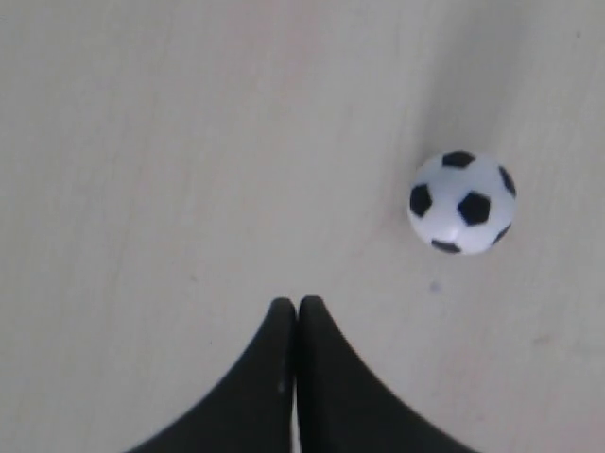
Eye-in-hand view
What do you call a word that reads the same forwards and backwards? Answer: A palindrome.
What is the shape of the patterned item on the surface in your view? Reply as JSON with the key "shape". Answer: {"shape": "sphere"}
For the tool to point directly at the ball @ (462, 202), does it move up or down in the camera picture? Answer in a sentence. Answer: In the gripper's camera frame, the direction toward the ball @ (462, 202) is up.
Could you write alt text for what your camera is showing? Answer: A small black and white ball rests on a pale surface, with dark gripper fingers at the bottom edge.
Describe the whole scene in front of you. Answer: I'm looking at a pale, mostly bare surface with a few faint marks on it. A small white ball with black soccer-style patches sits on the right side. The dark tips of my gripper reach in from the bottom of the view.
